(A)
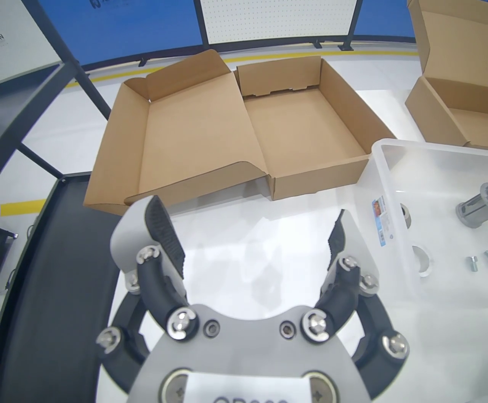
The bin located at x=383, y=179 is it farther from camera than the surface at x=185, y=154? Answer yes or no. no
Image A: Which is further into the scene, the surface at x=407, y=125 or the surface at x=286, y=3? surface at x=286, y=3
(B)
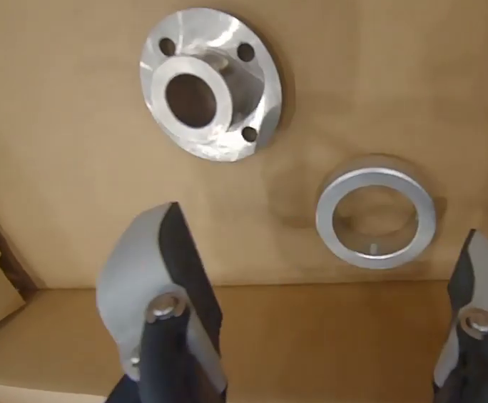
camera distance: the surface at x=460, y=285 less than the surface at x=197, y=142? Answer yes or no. yes
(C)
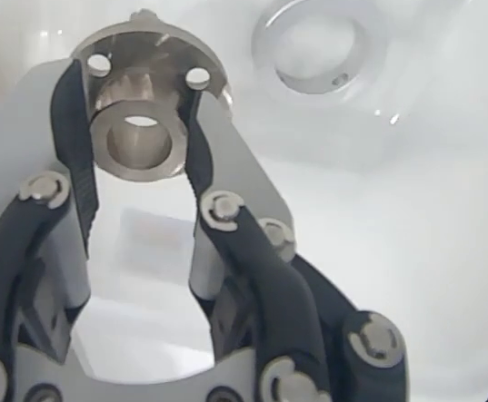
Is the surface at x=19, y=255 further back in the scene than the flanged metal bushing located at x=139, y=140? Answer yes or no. no
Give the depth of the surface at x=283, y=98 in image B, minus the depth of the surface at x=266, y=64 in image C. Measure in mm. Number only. -56
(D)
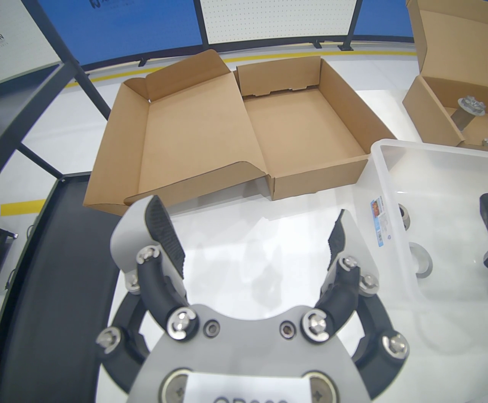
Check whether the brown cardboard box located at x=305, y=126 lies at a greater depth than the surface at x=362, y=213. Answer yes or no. yes
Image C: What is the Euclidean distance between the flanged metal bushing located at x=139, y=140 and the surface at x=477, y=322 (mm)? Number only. 270
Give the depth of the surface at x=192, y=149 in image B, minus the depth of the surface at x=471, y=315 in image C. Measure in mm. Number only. -173
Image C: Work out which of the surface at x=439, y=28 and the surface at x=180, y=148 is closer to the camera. surface at x=180, y=148
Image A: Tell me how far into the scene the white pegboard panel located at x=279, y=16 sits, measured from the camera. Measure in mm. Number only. 1311
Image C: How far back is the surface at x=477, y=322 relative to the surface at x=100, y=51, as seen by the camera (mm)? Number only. 206
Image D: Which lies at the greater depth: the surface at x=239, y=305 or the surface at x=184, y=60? surface at x=184, y=60
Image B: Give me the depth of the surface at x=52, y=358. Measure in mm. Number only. 179
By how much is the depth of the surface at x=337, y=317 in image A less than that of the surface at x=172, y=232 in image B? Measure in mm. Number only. 51
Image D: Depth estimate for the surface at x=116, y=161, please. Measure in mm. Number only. 268
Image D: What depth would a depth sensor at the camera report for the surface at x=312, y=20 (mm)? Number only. 1333
